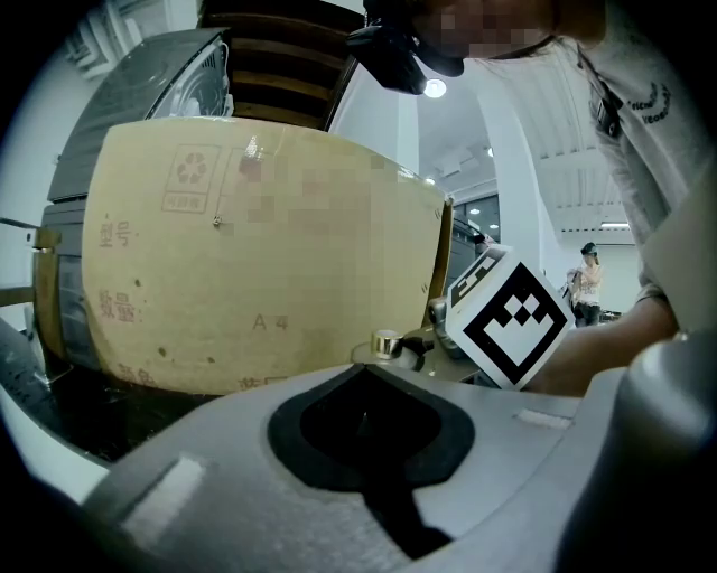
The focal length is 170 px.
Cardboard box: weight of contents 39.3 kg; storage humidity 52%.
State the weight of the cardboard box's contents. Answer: The contents of the cardboard box weigh 39.3 kg.
Quick one: pixel column 272, row 271 or pixel column 475, row 240, which is farther out from the camera? Answer: pixel column 475, row 240
Looking at this photo, what's the depth of the large cardboard box at column 258, row 256? I need it in m. Answer: approx. 0.143 meters
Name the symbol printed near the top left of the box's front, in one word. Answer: Recycling
Is pixel column 431, row 160 farther from the camera than pixel column 233, row 234, or is it the other way around? Answer: pixel column 431, row 160
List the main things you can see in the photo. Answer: I can see a cardboard box, a black-and-white marker, a grey machine, dark wooden slats, a person close by and another person in the background.
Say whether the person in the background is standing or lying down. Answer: The person in the background is standing.
Depth check: which is nearer the camera, pixel column 457, row 177 or pixel column 275, row 252? Answer: pixel column 275, row 252
